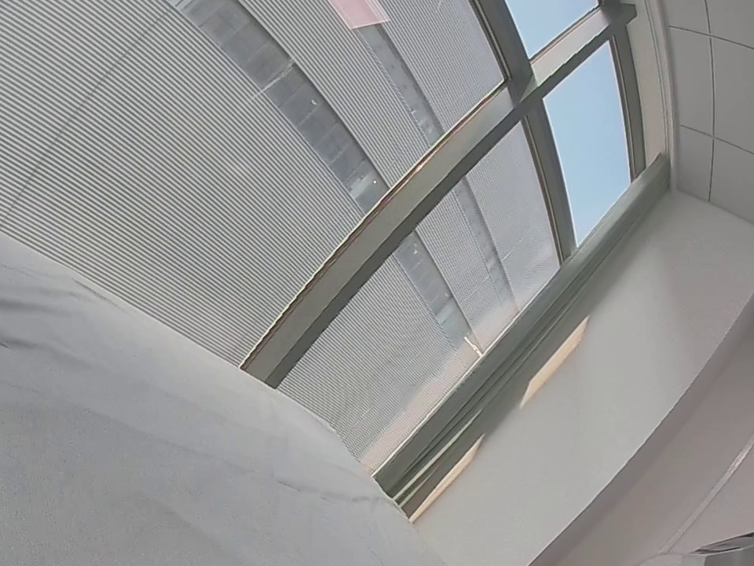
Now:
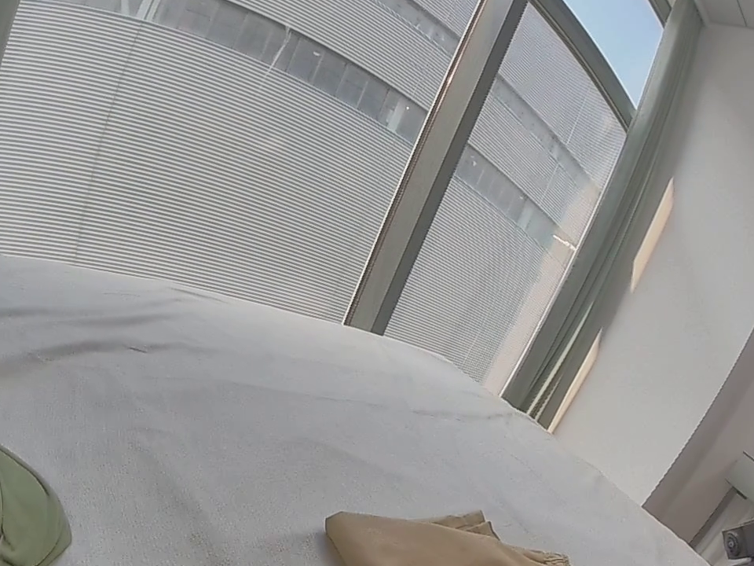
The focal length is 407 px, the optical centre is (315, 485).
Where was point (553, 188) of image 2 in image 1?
[477, 294]
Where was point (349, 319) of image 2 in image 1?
[247, 364]
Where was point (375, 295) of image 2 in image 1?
[281, 346]
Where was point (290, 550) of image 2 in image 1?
out of view
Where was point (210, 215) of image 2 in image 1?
[141, 216]
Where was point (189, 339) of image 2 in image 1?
[61, 343]
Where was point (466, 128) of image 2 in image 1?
[418, 216]
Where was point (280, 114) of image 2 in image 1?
[247, 142]
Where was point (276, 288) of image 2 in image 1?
[183, 311]
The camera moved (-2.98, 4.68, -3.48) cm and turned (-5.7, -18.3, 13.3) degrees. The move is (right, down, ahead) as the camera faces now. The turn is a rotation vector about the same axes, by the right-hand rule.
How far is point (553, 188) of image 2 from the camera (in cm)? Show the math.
Same point in image 1: (477, 294)
Lens distortion: too large to triangulate
Depth by eye ≈ 134.8 cm
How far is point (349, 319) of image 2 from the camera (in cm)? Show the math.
Same point in image 1: (247, 364)
Lens distortion: small
Corrected for the turn = (247, 364) rotated by (5.7, 18.3, -13.3) degrees = (345, 325)
Parallax in y = 325 - 319 = 6 px, too small to triangulate
Depth by eye ≈ 149.1 cm
